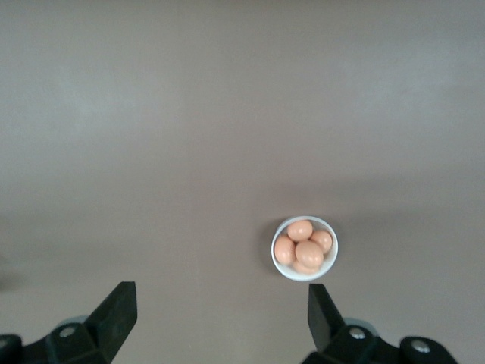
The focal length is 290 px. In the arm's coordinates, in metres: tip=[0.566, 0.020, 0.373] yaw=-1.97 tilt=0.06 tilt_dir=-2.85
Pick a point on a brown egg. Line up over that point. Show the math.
Brown egg: pixel (285, 255)
Where the gripper would land: (228, 183)
Error right in the image: about 0.096 m
Error up in the image: about -0.122 m
Image right, in the arm's axes = (cos(yaw), sin(yaw)) = (cos(-1.97), sin(-1.97)) = (-0.389, -0.921)
Image up, in the arm's axes = (-sin(yaw), cos(yaw)) = (0.921, -0.389)
Move = error right * image right + error up * image up = 0.096 * (-0.389, -0.921) + (-0.122) * (0.921, -0.389) = (-0.150, -0.041) m
Target = tip + move = (0.566, 0.020) + (-0.150, -0.041) = (0.416, -0.021) m
Length of the move = sqrt((-0.150)^2 + (-0.041)^2) = 0.156 m
Lined up before moving (within 0.02 m)? 0.156 >= 0.02, so no
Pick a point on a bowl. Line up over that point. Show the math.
Bowl: pixel (319, 224)
Where the gripper would land: (228, 183)
Error right in the image: about 0.163 m
Error up in the image: about -0.075 m
Image right, in the arm's axes = (cos(yaw), sin(yaw)) = (cos(-1.97), sin(-1.97)) = (-0.389, -0.921)
Image up, in the arm's axes = (-sin(yaw), cos(yaw)) = (0.921, -0.389)
Move = error right * image right + error up * image up = 0.163 * (-0.389, -0.921) + (-0.075) * (0.921, -0.389) = (-0.132, -0.121) m
Target = tip + move = (0.566, 0.020) + (-0.132, -0.121) = (0.434, -0.101) m
Length of the move = sqrt((-0.132)^2 + (-0.121)^2) = 0.179 m
Lined up before moving (within 0.02 m)? 0.179 >= 0.02, so no
